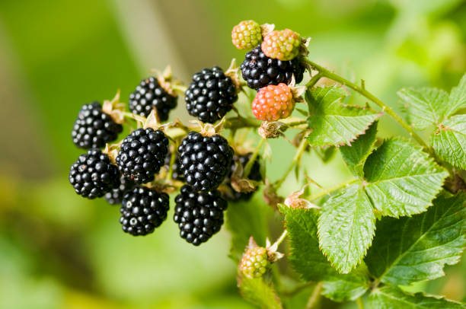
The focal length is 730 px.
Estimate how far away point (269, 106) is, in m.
0.255
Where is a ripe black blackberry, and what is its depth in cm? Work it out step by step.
Position in the image: (269, 70)
Edge pixels: (240, 67), (303, 72)
Size in the image = sqrt((303 - 240)^2 + (72 - 67)^2) = 63 px
Real size ≈ 2.3 cm
Distance from the camera = focal length * real size / size in the image = 730 * 2.3 / 63 = 26.7 cm
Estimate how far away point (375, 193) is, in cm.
26.5
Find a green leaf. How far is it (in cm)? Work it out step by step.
Position in the image: (419, 243)
Edge pixels: (371, 273), (465, 214)
Size in the image = sqrt((465 - 371)^2 + (273 - 214)^2) = 111 px
Real size ≈ 4.3 cm
Distance from the camera = focal length * real size / size in the image = 730 * 4.3 / 111 = 28.3 cm
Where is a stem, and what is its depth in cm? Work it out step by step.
Position in the image: (372, 99)
Edge pixels: (305, 59), (429, 148)
Size in the image = sqrt((429 - 305)^2 + (148 - 59)^2) = 153 px
Real size ≈ 5.5 cm
Distance from the camera = focal length * real size / size in the image = 730 * 5.5 / 153 = 26.2 cm
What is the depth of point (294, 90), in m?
0.260
